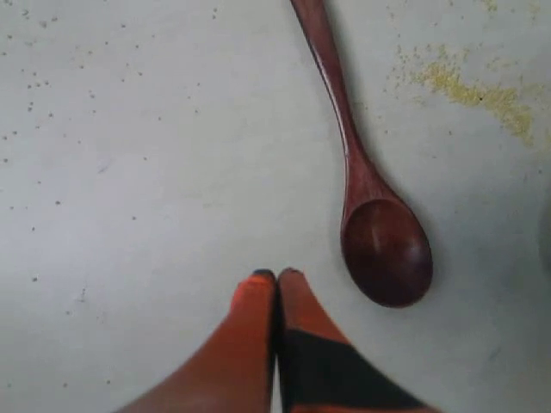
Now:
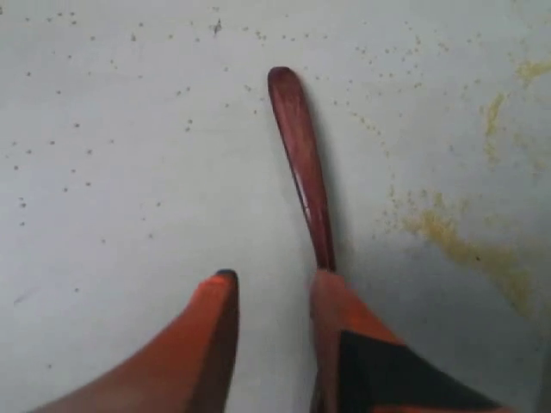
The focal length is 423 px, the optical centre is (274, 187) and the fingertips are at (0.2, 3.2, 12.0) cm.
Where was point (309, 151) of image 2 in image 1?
[320, 20]
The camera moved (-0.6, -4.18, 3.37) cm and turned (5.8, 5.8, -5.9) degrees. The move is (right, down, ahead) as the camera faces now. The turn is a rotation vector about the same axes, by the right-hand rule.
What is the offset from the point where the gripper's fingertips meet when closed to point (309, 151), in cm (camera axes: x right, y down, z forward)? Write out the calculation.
Same point in image 1: (320, 20)
Lens distortion: small
Corrected for the turn = (320, 20) rotated by (-5.8, -5.8, 5.9) degrees = (290, 72)
Parallax in y = 72 − 151 = -79 px
Pixels from centre = 72 − 187 = -115 px
Depth = (focal length × move down − pixels from centre × move ahead) / parallax = (423 × (-4.18) − (-115) × 3.37) / (-79) = (-1768.14 − (-387.55)) / (-79) = -1380.59 / (-79) = 17.5 cm
Right of the camera = (x − centre x) × depth / focal length = (309 − 274) × 17.5 / 423 = 1.4 cm
Down from the camera = (y − centre y) × depth / focal length = (151 − 187) × 17.5 / 423 = -1.5 cm
Offset = (right, down, depth) − fingertips = (1.4, -1.5, 17.5) − (0.2, 3.2, 12.0) = (1.2, -4.7, 5.5) cm
If I closed now, would that point be between the fingertips? no
